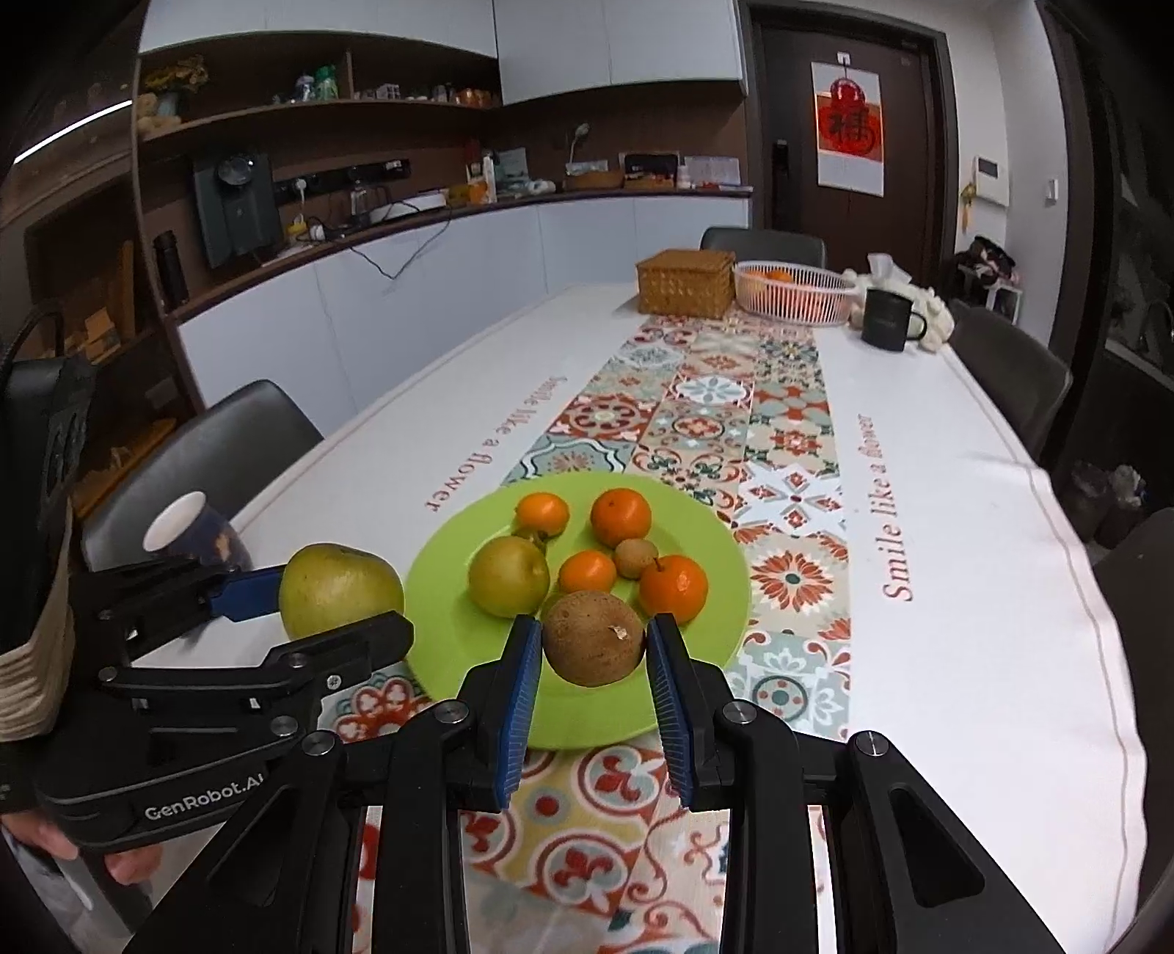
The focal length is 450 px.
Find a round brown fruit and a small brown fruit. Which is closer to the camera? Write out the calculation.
Round brown fruit: at (593, 637), depth ≈ 11.3 cm
Small brown fruit: at (634, 557), depth ≈ 27.7 cm
Depths: 11.3 < 27.7
Closer: round brown fruit
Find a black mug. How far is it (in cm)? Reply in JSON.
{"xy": [888, 317], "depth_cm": 57.8}
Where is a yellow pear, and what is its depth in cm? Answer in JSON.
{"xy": [507, 575], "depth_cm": 24.7}
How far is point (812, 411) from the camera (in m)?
0.454
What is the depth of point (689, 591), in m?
0.238
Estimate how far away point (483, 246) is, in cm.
138.1
